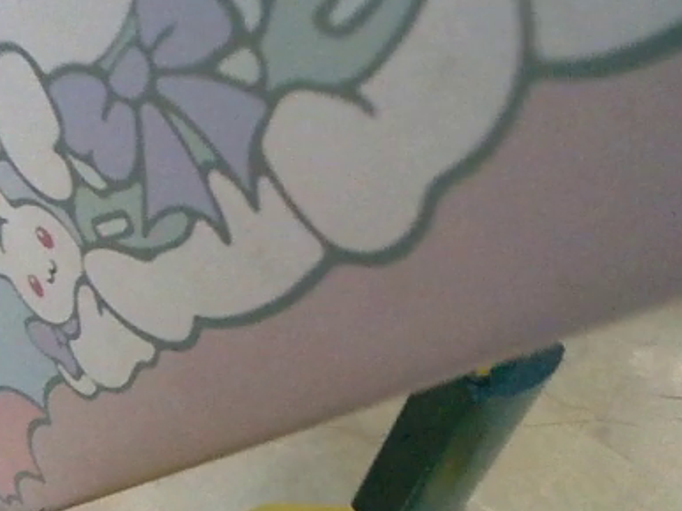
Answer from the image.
1. Depth-wise, the surface at (x=163, y=503) or the surface at (x=295, y=490): which comes first?
the surface at (x=295, y=490)
